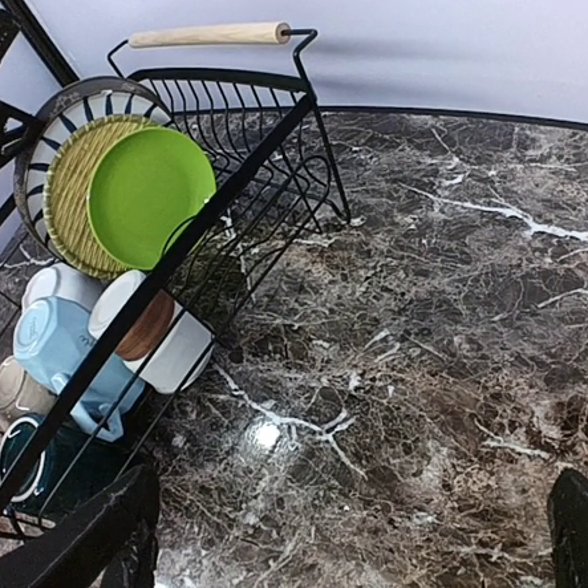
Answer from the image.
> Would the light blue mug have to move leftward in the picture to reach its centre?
no
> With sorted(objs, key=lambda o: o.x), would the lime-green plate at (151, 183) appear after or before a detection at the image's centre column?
before
